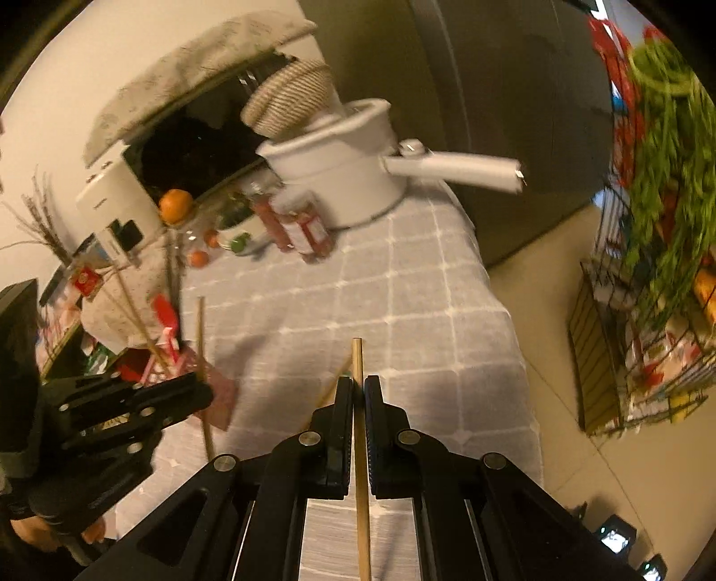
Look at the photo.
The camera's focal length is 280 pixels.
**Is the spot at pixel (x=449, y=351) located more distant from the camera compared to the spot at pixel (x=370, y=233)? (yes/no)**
no

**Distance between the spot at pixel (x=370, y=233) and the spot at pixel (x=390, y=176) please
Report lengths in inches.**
4.0 in

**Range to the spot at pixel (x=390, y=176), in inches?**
15.9 in

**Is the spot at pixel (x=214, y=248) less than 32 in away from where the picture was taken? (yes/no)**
yes

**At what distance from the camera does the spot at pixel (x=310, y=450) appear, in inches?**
2.9 in

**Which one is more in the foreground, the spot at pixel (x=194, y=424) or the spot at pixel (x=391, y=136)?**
the spot at pixel (x=194, y=424)

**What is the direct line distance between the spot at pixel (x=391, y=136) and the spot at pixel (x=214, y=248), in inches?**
18.4 in

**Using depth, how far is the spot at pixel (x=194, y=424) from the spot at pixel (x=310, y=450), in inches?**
13.2 in

